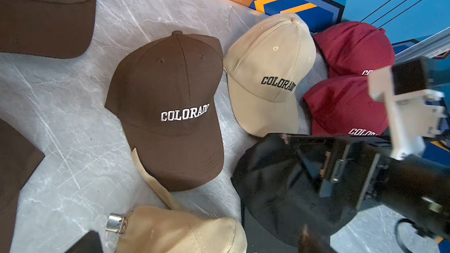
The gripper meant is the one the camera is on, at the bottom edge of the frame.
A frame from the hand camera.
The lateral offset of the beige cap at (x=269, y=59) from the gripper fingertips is 126 millimeters to the right.
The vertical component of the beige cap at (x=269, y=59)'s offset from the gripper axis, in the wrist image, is 20 millimeters up.
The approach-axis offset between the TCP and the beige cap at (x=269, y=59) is 324 millimeters.
